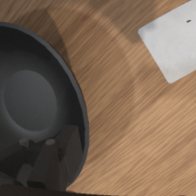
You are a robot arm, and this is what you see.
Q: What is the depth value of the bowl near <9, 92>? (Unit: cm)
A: 22.1 cm
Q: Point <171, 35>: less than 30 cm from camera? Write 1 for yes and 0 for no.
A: 1
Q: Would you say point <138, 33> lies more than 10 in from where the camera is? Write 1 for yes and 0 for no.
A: 0
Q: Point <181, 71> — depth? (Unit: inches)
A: 7.0 in
